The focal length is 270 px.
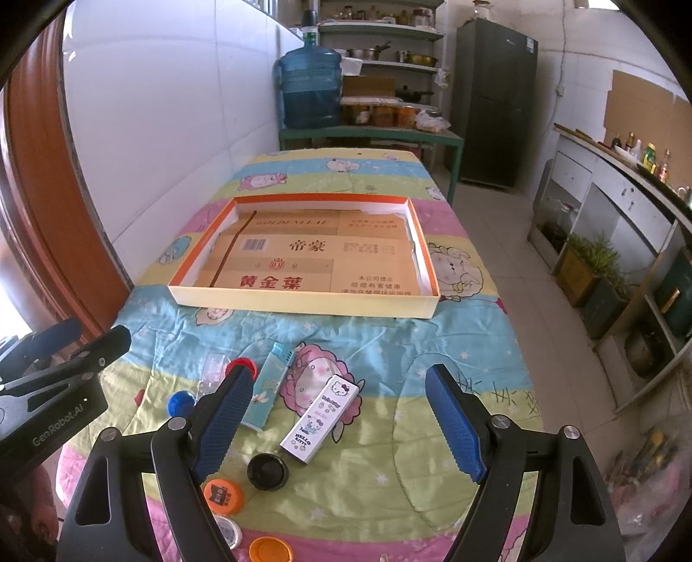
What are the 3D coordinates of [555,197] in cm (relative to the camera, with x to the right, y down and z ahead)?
(120.0, -55.5, 106.2)

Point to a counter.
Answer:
(614, 186)

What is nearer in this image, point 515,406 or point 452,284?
point 515,406

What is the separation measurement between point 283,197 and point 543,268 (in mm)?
1418

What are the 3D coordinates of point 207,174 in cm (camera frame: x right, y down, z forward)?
(-30.0, -27.3, 49.7)

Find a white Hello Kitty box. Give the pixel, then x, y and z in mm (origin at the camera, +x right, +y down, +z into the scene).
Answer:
(322,417), at (-15, 94, 192)

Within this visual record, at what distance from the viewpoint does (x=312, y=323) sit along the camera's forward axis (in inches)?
10.46

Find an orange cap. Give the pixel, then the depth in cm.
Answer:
[223,496], 14.0 cm

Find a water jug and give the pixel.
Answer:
(309, 89)

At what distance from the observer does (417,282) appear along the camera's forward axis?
312mm

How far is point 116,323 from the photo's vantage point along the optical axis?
0.868ft

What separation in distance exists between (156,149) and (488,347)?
1.820ft

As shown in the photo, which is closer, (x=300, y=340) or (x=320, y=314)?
(x=300, y=340)

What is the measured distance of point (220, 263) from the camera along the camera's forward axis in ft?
1.097

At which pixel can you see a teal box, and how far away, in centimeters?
[270, 385], 21.2 centimeters

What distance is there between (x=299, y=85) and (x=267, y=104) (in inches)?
8.54

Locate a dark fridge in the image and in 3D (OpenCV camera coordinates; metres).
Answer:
[498,108], at (1.206, -1.451, 1.410)

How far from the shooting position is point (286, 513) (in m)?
0.144

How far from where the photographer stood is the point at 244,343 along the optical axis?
252mm

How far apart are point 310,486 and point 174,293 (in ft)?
0.814

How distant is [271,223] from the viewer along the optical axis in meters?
0.404

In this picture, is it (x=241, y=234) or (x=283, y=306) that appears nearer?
(x=283, y=306)

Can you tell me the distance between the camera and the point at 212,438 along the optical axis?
0.070 metres
